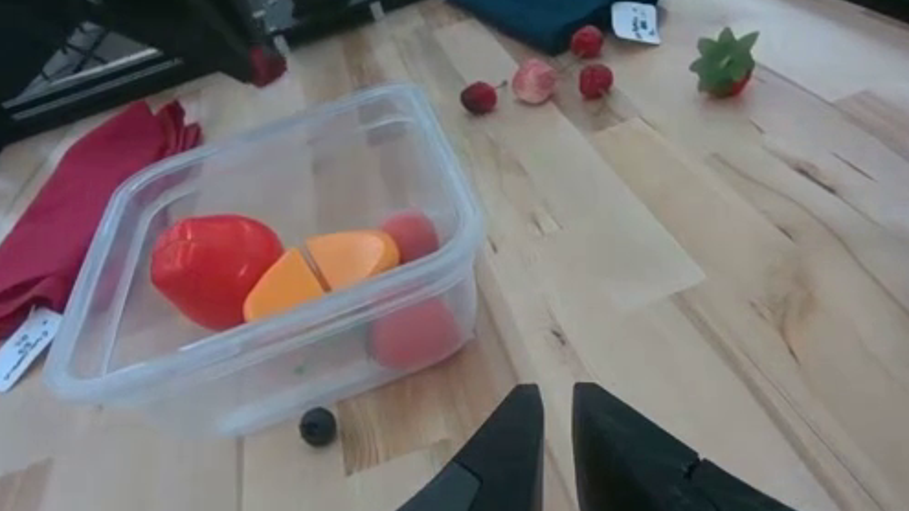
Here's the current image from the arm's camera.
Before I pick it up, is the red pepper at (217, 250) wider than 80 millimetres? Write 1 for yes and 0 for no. 0
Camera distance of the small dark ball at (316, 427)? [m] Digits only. 0.248
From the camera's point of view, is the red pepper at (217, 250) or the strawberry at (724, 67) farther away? strawberry
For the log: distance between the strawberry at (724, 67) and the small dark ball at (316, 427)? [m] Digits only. 0.305
